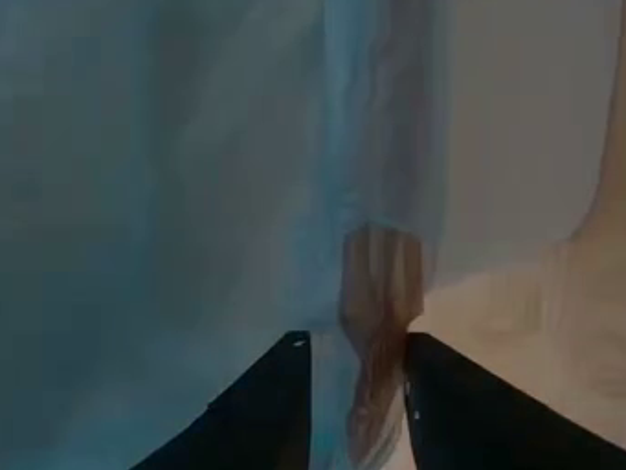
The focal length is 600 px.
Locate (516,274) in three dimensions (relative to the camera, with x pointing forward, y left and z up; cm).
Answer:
(30.0, -10.3, -2.0)

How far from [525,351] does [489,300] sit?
0.104ft

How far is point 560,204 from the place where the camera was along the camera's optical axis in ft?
0.907

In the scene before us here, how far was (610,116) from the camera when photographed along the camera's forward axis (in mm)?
260

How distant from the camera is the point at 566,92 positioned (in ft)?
0.868

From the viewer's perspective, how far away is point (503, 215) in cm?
29.0

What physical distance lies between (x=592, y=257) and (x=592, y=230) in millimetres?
13

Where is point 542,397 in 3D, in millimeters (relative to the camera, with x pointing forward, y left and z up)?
(294, -115, -82)

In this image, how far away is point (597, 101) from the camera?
0.262 m

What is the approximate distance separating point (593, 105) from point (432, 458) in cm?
22.3

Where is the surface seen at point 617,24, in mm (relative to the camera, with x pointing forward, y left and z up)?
(254, -129, 89)

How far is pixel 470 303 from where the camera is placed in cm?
31.8

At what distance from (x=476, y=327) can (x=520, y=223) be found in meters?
0.064

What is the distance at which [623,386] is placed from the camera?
0.874ft

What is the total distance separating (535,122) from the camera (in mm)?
271

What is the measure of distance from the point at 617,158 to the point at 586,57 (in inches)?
1.81

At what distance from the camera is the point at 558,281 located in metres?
0.284

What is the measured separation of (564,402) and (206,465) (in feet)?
0.886
